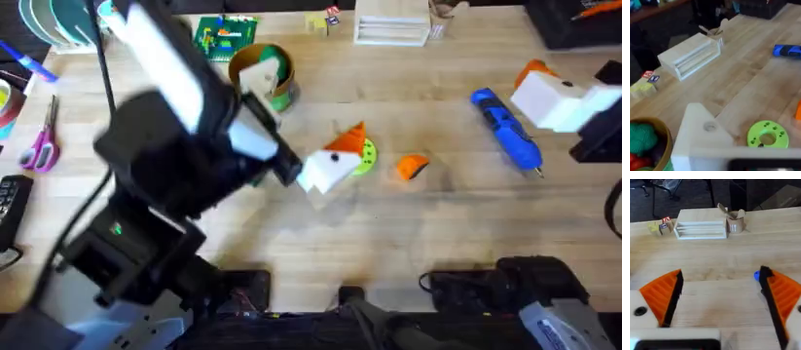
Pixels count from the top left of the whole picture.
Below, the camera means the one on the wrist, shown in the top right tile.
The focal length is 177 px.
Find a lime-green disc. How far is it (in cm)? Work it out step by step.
Pixel: (767, 134)
Edges: (747, 133), (787, 134)
Span in the image = √((787 - 747)² + (134 - 133)²) = 40 px
Physical span ≈ 8.7 cm
Depth = focal length × physical span / span in the image = 177 × 8.7 / 40 = 38.5 cm
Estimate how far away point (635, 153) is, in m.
0.342
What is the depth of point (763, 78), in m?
0.558
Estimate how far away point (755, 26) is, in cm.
79.6
